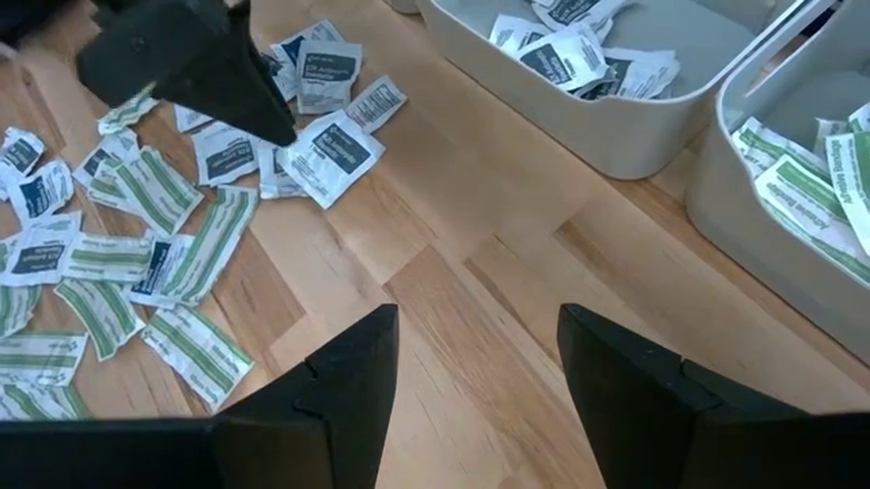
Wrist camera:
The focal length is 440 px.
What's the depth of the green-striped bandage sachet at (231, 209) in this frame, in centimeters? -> 29.7 centimeters
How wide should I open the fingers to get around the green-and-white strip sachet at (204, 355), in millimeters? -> 35 millimeters
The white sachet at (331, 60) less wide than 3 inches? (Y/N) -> Y
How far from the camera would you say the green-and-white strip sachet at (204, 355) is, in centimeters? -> 26.4 centimeters
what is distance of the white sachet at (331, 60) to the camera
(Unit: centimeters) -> 31.7 centimeters
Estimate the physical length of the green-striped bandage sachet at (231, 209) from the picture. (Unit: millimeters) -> 84 millimeters
